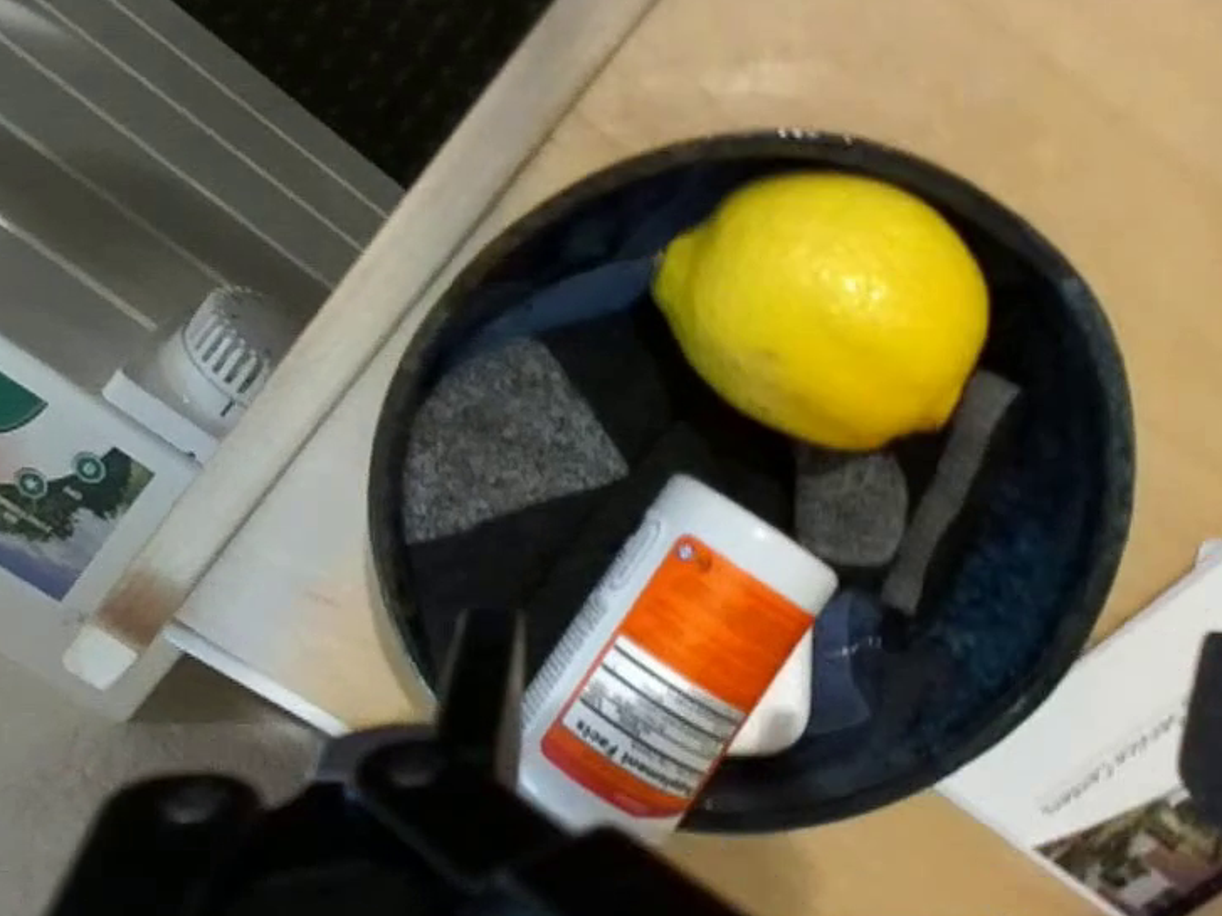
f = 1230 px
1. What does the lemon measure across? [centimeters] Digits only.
7.2
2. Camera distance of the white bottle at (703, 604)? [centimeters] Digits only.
31.0
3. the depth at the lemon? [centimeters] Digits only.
26.5
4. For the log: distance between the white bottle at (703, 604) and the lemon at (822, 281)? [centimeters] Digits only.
8.8
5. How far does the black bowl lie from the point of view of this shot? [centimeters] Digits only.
33.9
